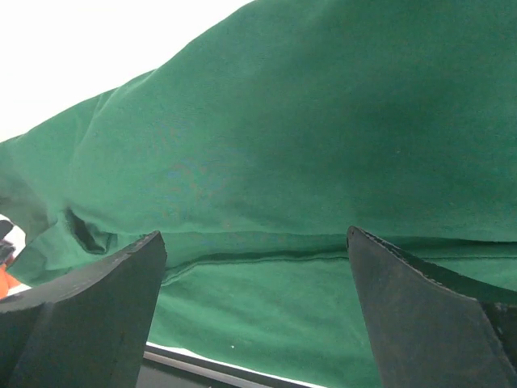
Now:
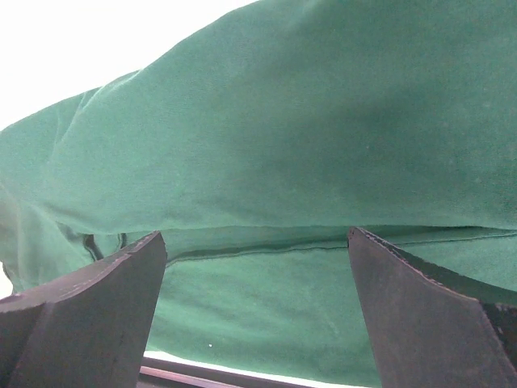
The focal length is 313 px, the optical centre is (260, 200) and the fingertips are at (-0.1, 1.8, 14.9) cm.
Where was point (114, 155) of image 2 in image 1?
[132, 158]
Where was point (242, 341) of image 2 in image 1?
[265, 345]
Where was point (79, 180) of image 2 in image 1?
[101, 182]
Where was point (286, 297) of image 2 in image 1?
[309, 305]
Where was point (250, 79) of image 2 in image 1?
[266, 80]
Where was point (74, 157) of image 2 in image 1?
[95, 159]
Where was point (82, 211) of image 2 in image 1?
[105, 212]
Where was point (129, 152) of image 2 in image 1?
[147, 155]
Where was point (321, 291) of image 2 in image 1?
[345, 301]
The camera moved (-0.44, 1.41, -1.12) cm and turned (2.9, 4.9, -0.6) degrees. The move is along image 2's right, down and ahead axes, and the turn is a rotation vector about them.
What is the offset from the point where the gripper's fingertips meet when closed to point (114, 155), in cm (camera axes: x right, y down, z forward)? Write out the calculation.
Same point in image 1: (132, 158)
Lens distortion: small
Without the rotation = (132, 158) rotated by (-2.9, -4.9, 0.6) degrees = (101, 171)
Parallax in y = 171 - 155 = 16 px
Pixels from centre = 171 - 200 = -29 px
Depth = (focal length · move down - pixels from centre · move ahead) / parallax = (313 · 1.41 - (-29) · (-1.12)) / 16 = (441.33 - 32.48) / 16 = 408.85 / 16 = 25.6 cm
Right of the camera = (x - centre x) · depth / focal length = (114 - 260) · 25.6 / 313 = -11.9 cm
Down from the camera = (y - centre y) · depth / focal length = (155 - 200) · 25.6 / 313 = -3.7 cm
Offset = (right, down, depth) - fingertips = (-11.9, -3.7, 25.6) - (-0.1, 1.8, 14.9) = (-11.8, -5.5, 10.7) cm
Between the fingers? no
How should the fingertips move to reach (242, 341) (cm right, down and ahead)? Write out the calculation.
Same point in image 1: (265, 345)
Lens distortion: small
Without the rotation = (265, 345) rotated by (-2.9, -4.9, 0.6) degrees = (236, 365)
Parallax in y = 365 - 341 = 24 px
Pixels from centre = 365 - 200 = 165 px
Depth = (focal length · move down - pixels from centre · move ahead) / parallax = (313 · 1.41 - 165 · (-1.12)) / 24 = (441.33 - (-184.8)) / 24 = 626.13 / 24 = 26.1 cm
Right of the camera = (x - centre x) · depth / focal length = (242 - 260) · 26.1 / 313 = -1.5 cm
Down from the camera = (y - centre y) · depth / focal length = (341 - 200) · 26.1 / 313 = 11.8 cm
Offset = (right, down, depth) - fingertips = (-1.5, 11.8, 26.1) - (-0.1, 1.8, 14.9) = (-1.4, 10.0, 11.2) cm
Between the fingers? no
